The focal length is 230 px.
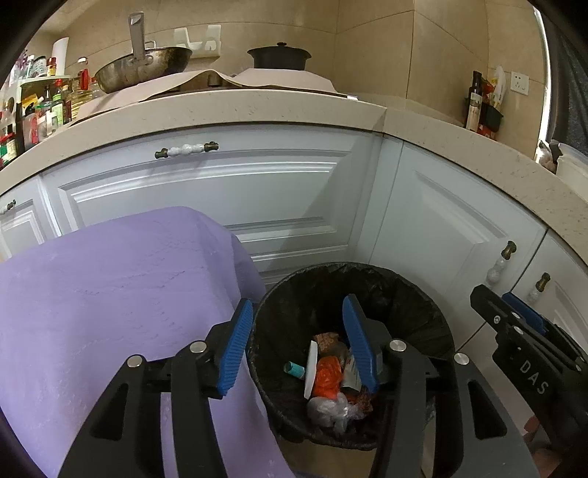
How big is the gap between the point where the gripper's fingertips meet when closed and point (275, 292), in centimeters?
17.7

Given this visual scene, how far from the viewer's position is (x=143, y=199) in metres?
0.376

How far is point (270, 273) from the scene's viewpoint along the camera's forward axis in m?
0.607

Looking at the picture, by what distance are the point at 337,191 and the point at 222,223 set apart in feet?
0.899

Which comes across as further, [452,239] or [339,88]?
[339,88]

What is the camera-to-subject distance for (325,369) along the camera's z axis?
0.305 metres

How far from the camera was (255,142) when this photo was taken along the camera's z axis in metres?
0.387

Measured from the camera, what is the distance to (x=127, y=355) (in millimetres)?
124

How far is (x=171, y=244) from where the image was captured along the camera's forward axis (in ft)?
0.799

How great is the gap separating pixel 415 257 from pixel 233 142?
0.432 meters

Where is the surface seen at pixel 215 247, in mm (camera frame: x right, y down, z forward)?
(-119, 1, 313)

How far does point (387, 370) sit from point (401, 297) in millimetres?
302

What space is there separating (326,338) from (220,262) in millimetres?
224

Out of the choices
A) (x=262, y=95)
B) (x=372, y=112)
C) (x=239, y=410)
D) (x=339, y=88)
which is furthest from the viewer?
(x=339, y=88)

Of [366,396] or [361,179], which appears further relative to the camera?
[361,179]

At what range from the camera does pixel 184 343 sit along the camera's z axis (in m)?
0.147

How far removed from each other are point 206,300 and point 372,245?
19.26 inches

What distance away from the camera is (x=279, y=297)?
0.309 metres

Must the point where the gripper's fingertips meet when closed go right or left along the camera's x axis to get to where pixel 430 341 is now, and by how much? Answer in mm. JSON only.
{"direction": "right", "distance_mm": 196}

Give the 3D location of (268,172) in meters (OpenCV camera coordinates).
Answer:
(-0.058, -0.151, 0.439)

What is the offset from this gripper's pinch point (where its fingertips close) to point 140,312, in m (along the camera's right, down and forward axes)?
(-0.139, 0.024, 0.029)

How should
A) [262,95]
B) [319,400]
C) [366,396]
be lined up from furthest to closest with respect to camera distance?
[262,95]
[366,396]
[319,400]

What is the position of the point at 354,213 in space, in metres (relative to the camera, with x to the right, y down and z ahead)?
(0.151, -0.088, 0.579)

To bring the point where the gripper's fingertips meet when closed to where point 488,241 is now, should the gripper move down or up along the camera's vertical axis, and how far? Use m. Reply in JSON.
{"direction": "up", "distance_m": 0.043}

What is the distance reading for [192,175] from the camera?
0.390m

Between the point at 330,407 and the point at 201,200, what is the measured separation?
1.420 ft
